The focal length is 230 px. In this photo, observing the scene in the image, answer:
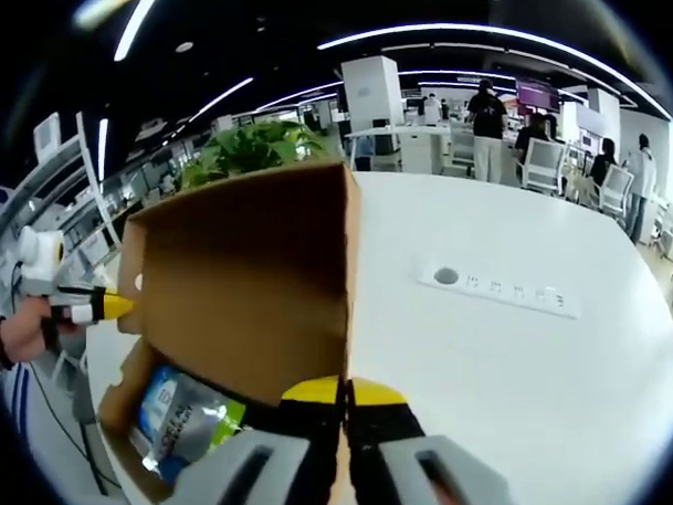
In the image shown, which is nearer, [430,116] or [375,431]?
[375,431]

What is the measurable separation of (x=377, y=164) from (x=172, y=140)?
202.68 inches

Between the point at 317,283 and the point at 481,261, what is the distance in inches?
13.36

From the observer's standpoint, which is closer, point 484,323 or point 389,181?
point 484,323

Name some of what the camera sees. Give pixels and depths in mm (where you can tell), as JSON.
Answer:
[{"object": "box", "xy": [115, 391]}, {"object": "table", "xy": [511, 393], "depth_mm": 165}, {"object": "lid", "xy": [245, 283], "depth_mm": 179}, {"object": "power strip", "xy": [500, 288], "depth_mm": 298}]

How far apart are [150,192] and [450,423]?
18.446 feet

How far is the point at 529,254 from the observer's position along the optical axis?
13.59 inches

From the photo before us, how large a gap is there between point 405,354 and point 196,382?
234 millimetres

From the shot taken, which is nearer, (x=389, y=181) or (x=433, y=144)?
(x=389, y=181)

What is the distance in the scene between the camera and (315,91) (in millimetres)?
4885

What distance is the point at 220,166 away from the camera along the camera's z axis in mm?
429

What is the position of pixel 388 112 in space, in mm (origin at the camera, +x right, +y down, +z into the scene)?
(1068, -3018, 4232)

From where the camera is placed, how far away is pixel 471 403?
17.5 centimetres

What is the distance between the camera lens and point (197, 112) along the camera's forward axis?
424.4 centimetres

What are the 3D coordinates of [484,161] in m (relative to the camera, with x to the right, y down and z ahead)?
(1.615, -1.039, 2.059)

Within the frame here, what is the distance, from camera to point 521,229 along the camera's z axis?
42.1 centimetres

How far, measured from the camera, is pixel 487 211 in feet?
1.686

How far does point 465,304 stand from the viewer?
291mm
